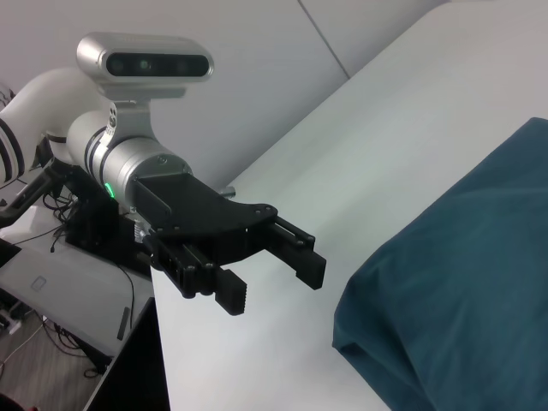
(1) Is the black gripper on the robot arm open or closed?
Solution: The black gripper is open.
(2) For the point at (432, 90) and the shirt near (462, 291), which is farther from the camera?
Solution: the point at (432, 90)
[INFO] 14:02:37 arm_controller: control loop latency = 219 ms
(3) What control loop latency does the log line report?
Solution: The log line reports a control loop latency of 219 ms.
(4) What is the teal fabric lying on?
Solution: The teal fabric is lying on a white surface.
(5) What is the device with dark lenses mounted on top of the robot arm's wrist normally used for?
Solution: Capturing images
